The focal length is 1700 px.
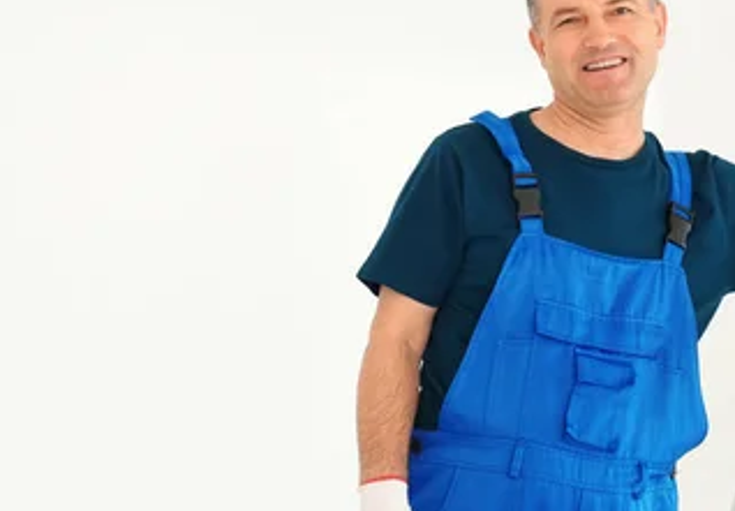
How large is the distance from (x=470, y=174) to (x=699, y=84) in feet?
7.19

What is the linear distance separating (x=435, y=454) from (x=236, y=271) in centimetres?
111

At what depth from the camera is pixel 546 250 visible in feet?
7.54

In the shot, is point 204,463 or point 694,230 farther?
point 204,463

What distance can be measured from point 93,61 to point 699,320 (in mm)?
1243

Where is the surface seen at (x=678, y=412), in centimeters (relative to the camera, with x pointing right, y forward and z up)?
(43, 237, -22)

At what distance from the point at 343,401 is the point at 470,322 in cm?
123

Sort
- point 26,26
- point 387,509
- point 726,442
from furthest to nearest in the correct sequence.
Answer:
point 726,442 → point 26,26 → point 387,509

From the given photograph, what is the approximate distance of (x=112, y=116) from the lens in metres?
3.14

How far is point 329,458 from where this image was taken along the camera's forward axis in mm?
3482

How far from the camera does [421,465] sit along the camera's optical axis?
2314 mm

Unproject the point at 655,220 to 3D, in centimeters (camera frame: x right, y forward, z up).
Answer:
(41, 241, 5)

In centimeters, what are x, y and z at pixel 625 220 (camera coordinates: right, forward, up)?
(36, 237, 5)

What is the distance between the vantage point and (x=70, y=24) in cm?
308

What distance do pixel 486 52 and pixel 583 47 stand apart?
1410 millimetres

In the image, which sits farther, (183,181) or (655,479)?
(183,181)

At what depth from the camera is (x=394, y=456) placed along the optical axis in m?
2.25

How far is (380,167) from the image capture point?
3.58 meters

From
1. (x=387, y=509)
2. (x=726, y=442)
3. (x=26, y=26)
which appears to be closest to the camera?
(x=387, y=509)

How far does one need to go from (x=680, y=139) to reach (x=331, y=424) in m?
1.35

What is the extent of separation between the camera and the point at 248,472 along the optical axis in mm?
3344

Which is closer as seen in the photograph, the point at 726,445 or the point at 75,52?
the point at 75,52

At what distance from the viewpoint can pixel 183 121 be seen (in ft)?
10.6
